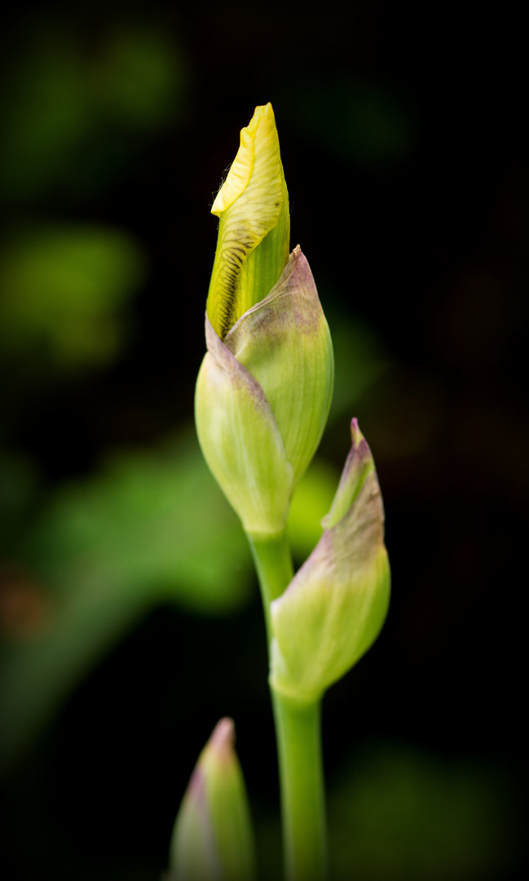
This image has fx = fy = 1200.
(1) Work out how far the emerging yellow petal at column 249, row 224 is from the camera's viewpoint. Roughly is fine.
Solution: 24 cm
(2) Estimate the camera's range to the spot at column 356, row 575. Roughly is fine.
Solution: 26 cm
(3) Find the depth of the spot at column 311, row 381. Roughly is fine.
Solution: 25 cm
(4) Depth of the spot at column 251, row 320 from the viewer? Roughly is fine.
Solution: 24 cm
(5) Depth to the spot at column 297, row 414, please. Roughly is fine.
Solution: 25 cm
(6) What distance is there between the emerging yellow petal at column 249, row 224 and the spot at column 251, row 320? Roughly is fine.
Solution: 2 cm
